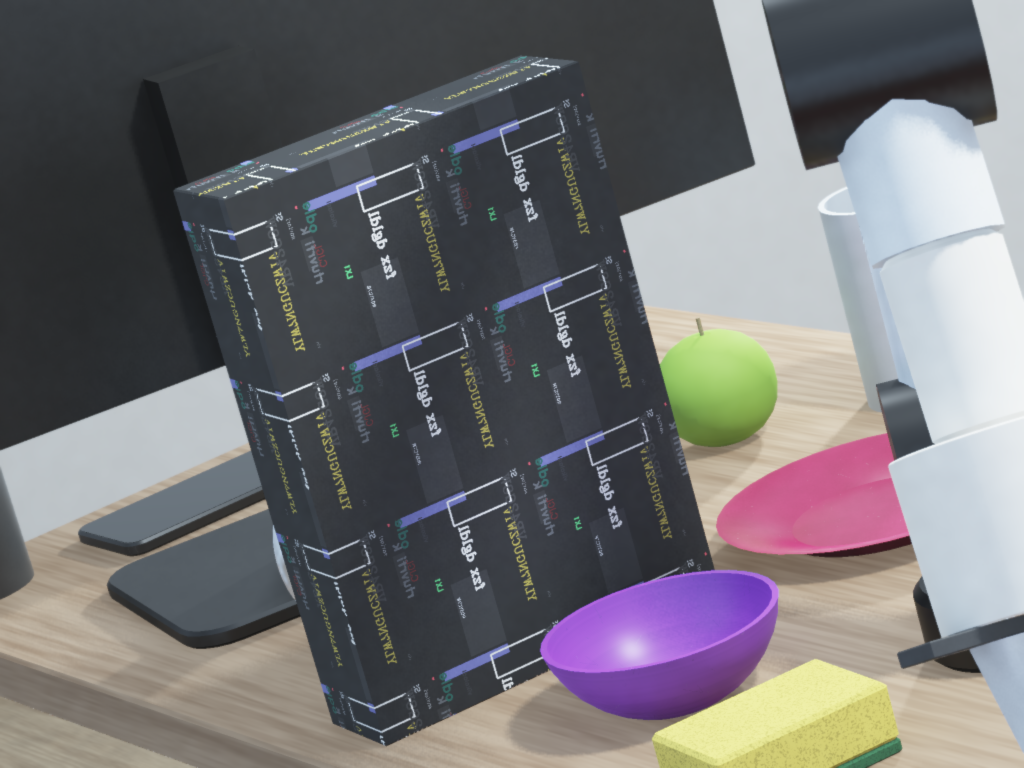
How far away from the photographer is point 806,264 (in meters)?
4.57

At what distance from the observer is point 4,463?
14.899ft

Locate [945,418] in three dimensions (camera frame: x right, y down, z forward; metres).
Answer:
(0.149, 0.012, 1.392)

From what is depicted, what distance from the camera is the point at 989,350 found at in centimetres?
138.7

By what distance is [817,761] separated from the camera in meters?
1.70

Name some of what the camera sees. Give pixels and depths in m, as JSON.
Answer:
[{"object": "phone", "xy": [177, 509], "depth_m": 2.322}]

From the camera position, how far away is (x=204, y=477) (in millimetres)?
2370

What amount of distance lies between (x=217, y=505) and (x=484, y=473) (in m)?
0.44

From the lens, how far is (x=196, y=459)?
179.53 inches

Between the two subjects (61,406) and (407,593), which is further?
(61,406)

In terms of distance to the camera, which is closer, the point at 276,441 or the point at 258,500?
the point at 276,441

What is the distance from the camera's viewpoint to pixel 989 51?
452.2 centimetres

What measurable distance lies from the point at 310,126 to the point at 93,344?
0.16 m

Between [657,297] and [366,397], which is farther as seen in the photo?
[657,297]

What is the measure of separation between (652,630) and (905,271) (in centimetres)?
52.2

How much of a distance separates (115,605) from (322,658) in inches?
12.46

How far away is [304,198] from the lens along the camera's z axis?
1837 millimetres

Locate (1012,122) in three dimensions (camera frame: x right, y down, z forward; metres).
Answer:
(0.561, -0.293, 4.546)
